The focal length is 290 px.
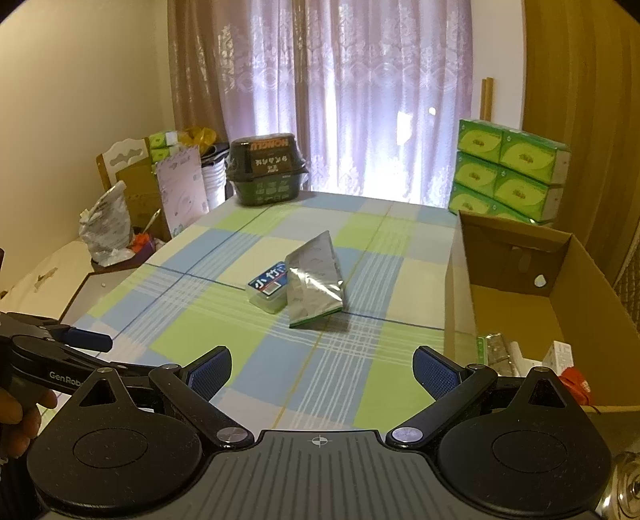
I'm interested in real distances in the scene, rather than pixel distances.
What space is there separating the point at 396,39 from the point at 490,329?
146.5 centimetres

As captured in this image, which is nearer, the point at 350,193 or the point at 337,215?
the point at 337,215

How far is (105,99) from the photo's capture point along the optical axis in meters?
1.237

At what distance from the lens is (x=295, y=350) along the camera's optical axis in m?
0.374

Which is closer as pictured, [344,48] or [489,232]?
[489,232]

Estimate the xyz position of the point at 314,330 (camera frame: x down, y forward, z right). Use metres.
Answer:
(0.073, 0.403, -0.006)

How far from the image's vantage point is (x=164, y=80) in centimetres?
154.3

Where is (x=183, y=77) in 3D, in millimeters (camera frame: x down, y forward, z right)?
(-1323, 1517, -899)

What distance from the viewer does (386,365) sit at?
0.347 metres

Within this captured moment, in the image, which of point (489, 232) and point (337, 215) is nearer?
point (489, 232)

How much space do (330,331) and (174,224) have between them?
1147mm

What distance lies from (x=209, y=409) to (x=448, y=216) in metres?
0.747

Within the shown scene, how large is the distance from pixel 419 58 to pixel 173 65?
5.030ft

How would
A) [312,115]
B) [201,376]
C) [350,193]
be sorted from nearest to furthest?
[201,376] → [312,115] → [350,193]

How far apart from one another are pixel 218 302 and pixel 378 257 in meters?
0.294

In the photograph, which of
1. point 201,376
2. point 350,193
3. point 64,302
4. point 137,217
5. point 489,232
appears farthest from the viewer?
point 350,193

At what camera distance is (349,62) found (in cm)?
125.7

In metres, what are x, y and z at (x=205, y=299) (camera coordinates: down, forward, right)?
(0.036, 0.461, -0.182)

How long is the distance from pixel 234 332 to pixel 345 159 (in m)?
1.426

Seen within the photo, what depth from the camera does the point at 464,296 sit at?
0.274m

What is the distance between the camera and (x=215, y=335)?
1.297ft

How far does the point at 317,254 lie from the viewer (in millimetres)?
461

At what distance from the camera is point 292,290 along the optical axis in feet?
1.401
